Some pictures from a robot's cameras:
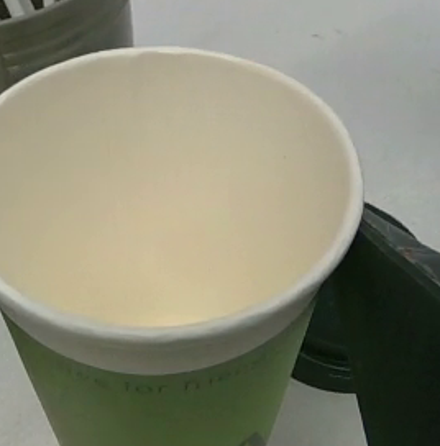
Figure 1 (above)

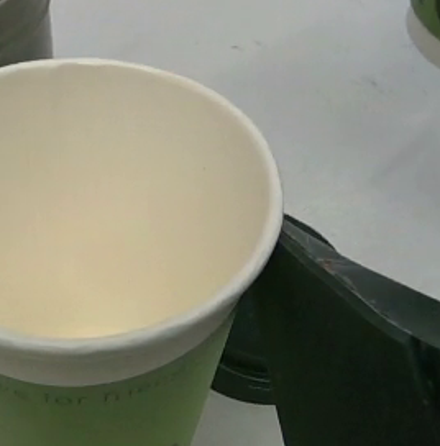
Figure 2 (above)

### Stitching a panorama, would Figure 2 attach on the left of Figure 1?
no

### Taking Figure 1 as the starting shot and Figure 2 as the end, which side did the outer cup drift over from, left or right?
right

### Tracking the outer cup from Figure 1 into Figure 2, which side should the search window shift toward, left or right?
left

